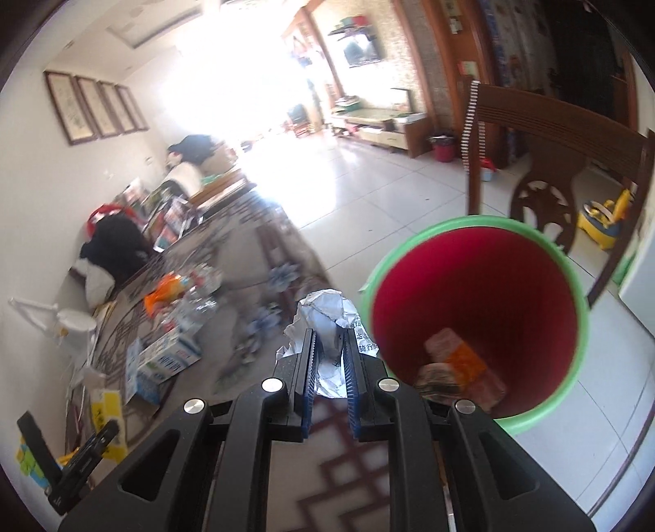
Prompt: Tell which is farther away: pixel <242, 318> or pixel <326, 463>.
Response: pixel <242, 318>

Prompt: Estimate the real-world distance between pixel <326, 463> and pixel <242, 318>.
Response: Best guess: 0.8 ft.

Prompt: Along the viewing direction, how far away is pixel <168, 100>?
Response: Depth: 7.8 ft.

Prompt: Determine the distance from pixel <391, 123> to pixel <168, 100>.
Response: Roughly 10.1 ft in a straight line.

